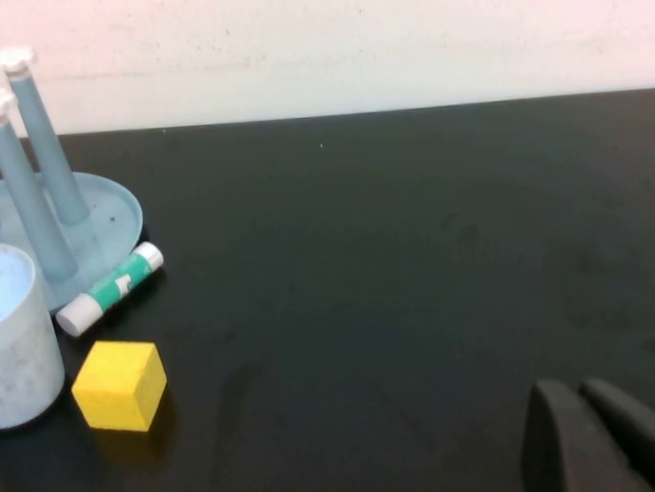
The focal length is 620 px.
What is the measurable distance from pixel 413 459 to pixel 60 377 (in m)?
0.181

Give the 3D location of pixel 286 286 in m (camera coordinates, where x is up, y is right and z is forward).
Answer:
(-0.020, -0.020, 0.367)

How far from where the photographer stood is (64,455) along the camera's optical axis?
0.290 m

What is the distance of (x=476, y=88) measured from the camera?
0.520 metres

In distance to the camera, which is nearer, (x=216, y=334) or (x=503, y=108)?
(x=216, y=334)

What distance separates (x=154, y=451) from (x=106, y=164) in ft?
0.840

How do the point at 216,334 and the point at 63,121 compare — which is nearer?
the point at 216,334

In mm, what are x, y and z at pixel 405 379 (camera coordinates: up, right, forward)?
(-64, 44, 315)

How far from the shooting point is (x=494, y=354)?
325 mm

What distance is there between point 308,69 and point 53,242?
0.244 m

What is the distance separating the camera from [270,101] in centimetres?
51.3

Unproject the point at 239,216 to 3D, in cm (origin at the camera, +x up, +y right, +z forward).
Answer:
(2.5, -5.4, 41.8)

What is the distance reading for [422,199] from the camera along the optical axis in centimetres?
42.6

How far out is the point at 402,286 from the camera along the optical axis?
0.364 meters

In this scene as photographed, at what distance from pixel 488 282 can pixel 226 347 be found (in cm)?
15.6

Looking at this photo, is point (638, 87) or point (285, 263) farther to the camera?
point (638, 87)

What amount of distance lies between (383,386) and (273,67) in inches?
11.48

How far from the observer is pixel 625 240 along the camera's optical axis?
0.387m

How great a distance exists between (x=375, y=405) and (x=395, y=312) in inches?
2.50

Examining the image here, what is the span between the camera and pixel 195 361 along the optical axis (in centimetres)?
32.8

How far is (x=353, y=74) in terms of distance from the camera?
0.504 m
